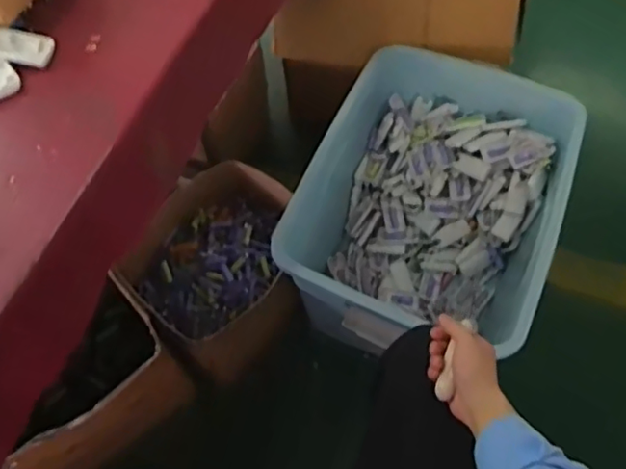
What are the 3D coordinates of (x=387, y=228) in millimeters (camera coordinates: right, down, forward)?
(168, -13, 1363)

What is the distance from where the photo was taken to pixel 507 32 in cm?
128.6

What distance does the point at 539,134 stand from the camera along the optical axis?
1.238 metres

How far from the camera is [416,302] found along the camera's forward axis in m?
1.317

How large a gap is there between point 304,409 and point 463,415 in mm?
751

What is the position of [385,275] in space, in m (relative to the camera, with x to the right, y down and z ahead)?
(0.162, 0.092, 1.345)

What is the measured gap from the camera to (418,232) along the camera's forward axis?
135.1 centimetres

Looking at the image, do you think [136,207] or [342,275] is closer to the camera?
[136,207]

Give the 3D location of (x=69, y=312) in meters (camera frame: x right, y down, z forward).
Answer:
(-0.265, 0.085, 0.677)

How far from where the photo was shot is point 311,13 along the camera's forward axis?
1336 mm

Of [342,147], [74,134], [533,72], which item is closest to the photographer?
[74,134]

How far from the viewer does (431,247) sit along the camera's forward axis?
135.4 centimetres

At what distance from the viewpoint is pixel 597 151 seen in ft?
6.475

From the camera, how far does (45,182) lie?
66.3 cm

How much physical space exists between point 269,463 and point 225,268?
481mm

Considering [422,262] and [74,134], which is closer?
[74,134]

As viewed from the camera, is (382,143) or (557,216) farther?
(382,143)

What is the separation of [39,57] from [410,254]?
2.818 feet

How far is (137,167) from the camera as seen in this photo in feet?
2.389

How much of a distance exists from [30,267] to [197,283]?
61.2 cm

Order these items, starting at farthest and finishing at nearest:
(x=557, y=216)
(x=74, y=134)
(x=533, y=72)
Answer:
(x=533, y=72) > (x=557, y=216) > (x=74, y=134)

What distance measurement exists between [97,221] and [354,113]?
675 millimetres

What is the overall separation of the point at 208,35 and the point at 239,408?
85.8cm
